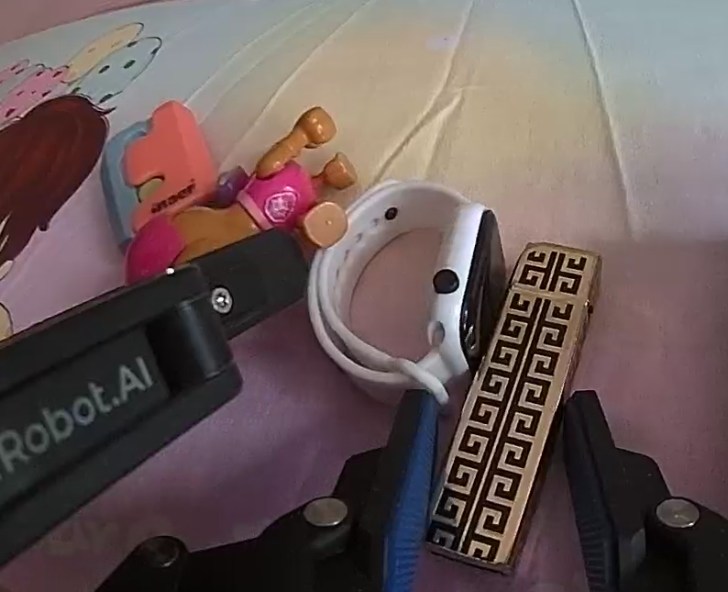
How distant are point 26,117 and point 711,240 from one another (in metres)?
0.353

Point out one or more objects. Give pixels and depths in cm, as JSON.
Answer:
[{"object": "white smartwatch", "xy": [392, 309], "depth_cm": 15.2}]

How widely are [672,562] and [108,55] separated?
359 millimetres

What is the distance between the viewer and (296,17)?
25.7 cm

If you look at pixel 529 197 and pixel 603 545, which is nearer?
pixel 603 545

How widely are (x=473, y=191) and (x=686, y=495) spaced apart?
105 mm

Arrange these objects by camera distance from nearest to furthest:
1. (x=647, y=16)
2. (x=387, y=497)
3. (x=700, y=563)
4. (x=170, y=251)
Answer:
(x=700, y=563), (x=387, y=497), (x=170, y=251), (x=647, y=16)

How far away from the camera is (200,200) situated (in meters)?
0.173

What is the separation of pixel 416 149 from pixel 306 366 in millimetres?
80

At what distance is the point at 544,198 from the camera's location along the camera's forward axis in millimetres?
157

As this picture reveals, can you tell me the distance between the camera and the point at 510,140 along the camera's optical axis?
0.564ft

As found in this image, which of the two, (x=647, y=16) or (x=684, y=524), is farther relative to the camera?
(x=647, y=16)

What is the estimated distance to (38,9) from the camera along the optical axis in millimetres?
496

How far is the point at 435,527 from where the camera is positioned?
111 millimetres

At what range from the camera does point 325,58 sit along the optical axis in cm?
22.7

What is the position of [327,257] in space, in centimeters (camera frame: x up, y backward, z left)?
(1.0, -14.8, 1.0)

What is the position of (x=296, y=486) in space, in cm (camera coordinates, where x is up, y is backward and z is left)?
(-4.7, -13.4, 1.8)

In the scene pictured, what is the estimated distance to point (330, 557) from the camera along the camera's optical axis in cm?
7.8
